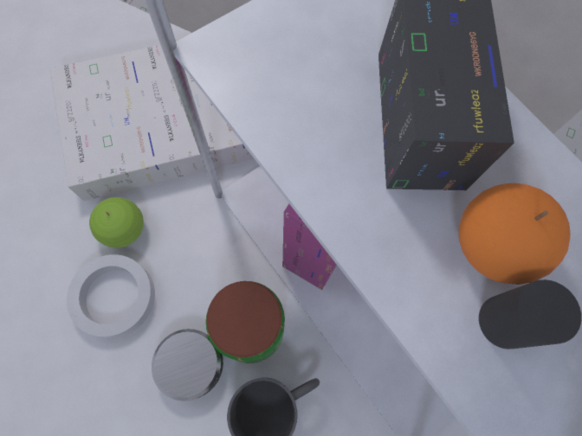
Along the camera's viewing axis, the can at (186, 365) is 0.57m out.
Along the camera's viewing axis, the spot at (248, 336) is 0.49m out.
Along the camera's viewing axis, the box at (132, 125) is 0.65m out.
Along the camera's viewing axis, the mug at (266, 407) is 0.58m out.
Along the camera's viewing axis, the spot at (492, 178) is 0.34m out.
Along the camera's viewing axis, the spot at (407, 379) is 0.59m out.
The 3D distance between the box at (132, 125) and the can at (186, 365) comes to 0.34m.
